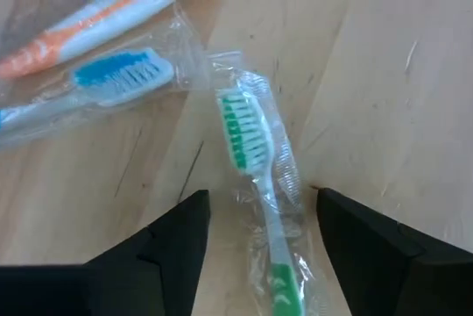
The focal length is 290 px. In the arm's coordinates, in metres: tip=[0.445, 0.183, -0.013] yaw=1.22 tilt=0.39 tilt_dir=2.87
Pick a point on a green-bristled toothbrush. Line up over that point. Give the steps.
Green-bristled toothbrush: at (270, 208)
Going straight down, the gripper lands at: (268, 203)
Offset right in the picture ≈ 0.000 m
Offset up in the picture ≈ 0.001 m
Picture right, in the arm's axes = (cos(yaw), sin(yaw)) = (cos(1.22), sin(1.22)) = (0.344, 0.939)
Picture up, in the arm's axes = (-sin(yaw), cos(yaw)) = (-0.939, 0.344)
Move = offset right * picture right + offset up * picture up = 0.000 * (0.344, 0.939) + 0.001 * (-0.939, 0.344) = (-0.001, 0.000) m
Goal = tip + move = (0.445, 0.183) + (-0.001, 0.000) = (0.444, 0.183) m
Length of the move = sqrt((-0.001)^2 + 0.000^2) = 0.001 m
Lined up before the move (within 0.02 m)? 0.001 < 0.02, so yes
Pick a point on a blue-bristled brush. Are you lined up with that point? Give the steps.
Blue-bristled brush: at (77, 83)
Going straight down, the gripper lands at: (268, 203)
Offset right in the picture ≈ -0.063 m
Offset up in the picture ≈ 0.042 m
Picture right, in the arm's axes = (cos(yaw), sin(yaw)) = (cos(1.22), sin(1.22)) = (0.344, 0.939)
Picture up, in the arm's axes = (-sin(yaw), cos(yaw)) = (-0.939, 0.344)
Move = offset right * picture right + offset up * picture up = -0.063 * (0.344, 0.939) + 0.042 * (-0.939, 0.344) = (-0.061, -0.045) m
Goal = tip + move = (0.445, 0.183) + (-0.061, -0.045) = (0.384, 0.138) m
Length of the move = sqrt((-0.061)^2 + (-0.045)^2) = 0.076 m
Lined up (within 0.02 m)? 0.076 >= 0.02, so no
